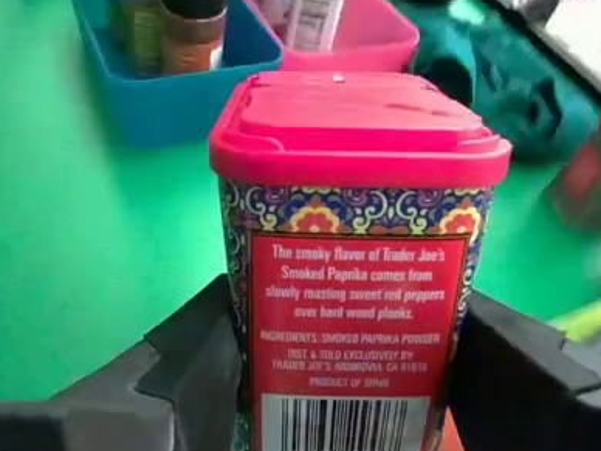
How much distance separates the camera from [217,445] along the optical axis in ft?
0.280

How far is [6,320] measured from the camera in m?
0.273

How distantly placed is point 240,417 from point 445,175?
0.055 meters

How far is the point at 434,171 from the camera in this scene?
0.231 ft

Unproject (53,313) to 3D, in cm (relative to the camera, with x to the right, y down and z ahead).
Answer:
(-13.9, 5.0, 28.0)

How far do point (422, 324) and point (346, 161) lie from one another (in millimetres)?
29

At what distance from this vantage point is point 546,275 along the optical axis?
0.368m

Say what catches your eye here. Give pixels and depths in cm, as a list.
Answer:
- patterned red label (357,261): 7.6 cm

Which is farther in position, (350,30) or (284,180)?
(350,30)

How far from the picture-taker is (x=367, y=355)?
3.25 inches

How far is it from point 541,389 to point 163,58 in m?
0.359

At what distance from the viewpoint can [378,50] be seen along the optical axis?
0.389 m

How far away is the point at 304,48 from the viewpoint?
0.451 m

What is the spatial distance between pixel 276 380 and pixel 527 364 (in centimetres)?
3.9

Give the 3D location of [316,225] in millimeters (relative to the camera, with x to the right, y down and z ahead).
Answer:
(2, 0, 74)

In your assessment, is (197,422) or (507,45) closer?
(197,422)

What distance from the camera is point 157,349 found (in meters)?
0.072

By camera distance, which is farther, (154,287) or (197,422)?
(154,287)
